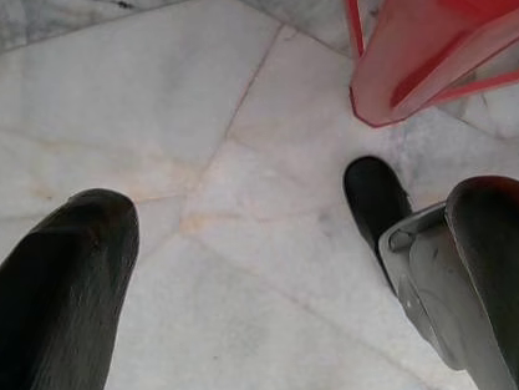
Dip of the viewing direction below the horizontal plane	78 degrees
